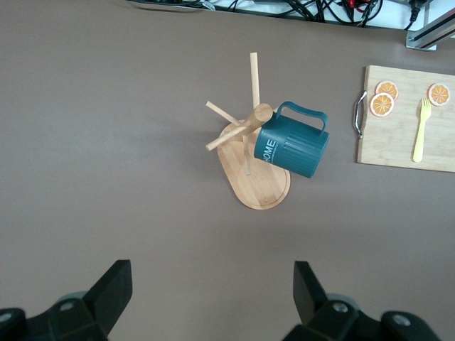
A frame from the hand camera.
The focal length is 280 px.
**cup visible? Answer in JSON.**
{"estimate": true}

